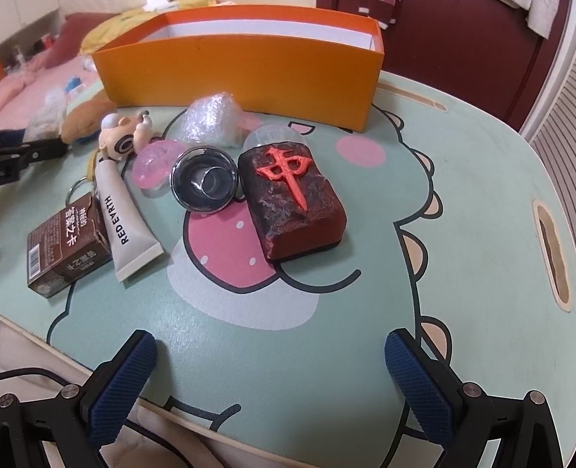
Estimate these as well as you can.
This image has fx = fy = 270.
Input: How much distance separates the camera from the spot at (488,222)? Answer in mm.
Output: Close to 156 mm.
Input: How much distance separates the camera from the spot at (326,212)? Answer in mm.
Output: Close to 120 mm.
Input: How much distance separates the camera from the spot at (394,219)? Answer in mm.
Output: Close to 150 mm.
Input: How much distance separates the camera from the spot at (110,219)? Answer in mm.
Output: Close to 123 mm.
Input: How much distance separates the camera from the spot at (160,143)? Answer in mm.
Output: Close to 155 mm.
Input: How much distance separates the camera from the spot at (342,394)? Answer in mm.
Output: Close to 99 mm.
